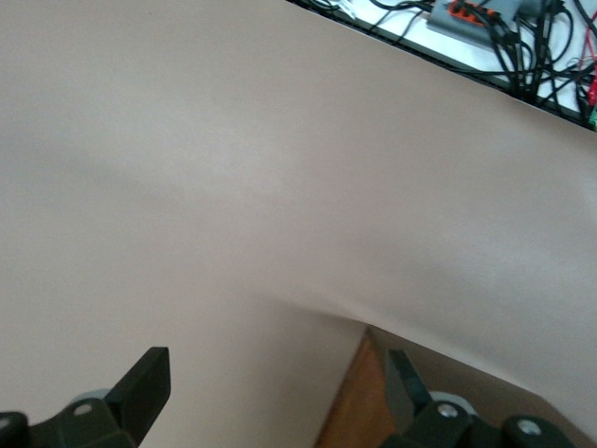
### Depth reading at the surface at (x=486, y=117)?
Approx. 48.1 cm.

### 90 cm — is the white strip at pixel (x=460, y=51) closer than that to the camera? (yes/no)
Yes.

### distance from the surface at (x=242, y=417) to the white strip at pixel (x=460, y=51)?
Approx. 58.8 cm.

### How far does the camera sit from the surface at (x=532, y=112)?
Approx. 47.8 cm.

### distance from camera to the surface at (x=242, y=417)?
Approx. 51.9 cm.

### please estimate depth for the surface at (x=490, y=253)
Approx. 49.0 cm.

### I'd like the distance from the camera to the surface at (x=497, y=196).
Approx. 48.5 cm.

